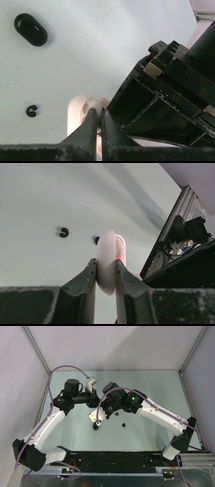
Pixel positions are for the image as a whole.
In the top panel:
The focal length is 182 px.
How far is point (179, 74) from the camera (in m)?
0.103
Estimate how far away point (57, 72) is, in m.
0.413
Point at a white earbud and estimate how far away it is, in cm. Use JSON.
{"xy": [95, 103], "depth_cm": 14.9}
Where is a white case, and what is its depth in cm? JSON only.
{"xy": [76, 111], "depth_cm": 15.4}
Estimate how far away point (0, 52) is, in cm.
32.6
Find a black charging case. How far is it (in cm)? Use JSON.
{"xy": [30, 29], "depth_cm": 32.3}
